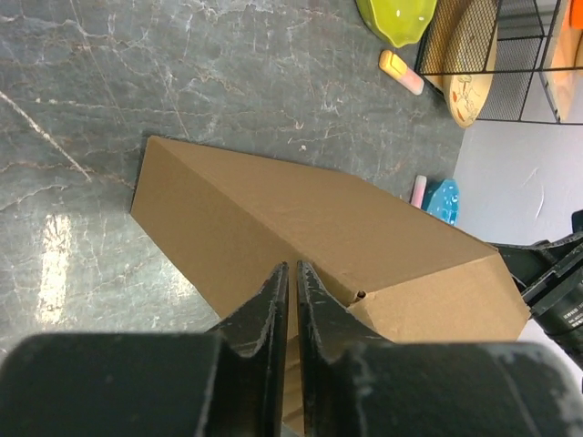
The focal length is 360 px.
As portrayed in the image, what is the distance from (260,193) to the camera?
0.690 ft

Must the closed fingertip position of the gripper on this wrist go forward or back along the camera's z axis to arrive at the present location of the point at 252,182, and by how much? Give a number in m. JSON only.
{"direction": "forward", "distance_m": 0.079}

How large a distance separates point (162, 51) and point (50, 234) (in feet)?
0.464

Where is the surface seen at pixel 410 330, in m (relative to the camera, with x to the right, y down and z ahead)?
(0.049, 0.048, 0.152)

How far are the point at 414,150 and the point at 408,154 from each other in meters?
0.019

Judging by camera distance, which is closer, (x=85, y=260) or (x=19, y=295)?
(x=19, y=295)

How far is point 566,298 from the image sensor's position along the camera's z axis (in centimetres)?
33.2

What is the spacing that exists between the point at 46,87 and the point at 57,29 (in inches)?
1.29

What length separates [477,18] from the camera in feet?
1.677

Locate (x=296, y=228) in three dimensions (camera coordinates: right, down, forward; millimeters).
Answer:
(0, 4, 174)

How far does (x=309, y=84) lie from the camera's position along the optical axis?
36.0cm

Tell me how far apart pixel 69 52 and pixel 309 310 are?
21.5cm

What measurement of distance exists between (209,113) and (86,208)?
11.5 cm

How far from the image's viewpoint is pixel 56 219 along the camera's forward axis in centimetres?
22.2

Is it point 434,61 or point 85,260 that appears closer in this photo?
point 85,260

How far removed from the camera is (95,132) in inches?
8.89

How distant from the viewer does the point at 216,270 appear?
0.186 metres

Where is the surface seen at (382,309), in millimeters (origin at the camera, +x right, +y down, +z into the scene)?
(33, 35, 136)

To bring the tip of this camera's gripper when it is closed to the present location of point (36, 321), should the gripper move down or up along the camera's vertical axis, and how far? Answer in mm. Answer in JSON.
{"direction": "down", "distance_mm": 47}

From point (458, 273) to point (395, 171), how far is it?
37.6 cm

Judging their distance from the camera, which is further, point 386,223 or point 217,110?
point 217,110

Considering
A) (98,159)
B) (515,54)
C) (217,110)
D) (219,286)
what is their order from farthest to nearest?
(515,54), (217,110), (98,159), (219,286)

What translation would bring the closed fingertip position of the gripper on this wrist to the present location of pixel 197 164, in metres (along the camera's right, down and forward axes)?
(-0.060, -0.053, 0.071)

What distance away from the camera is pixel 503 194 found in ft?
2.367

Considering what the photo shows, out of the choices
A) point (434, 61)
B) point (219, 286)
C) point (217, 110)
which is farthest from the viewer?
point (434, 61)

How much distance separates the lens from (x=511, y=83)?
698 millimetres

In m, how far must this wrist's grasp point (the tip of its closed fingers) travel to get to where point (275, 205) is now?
0.057
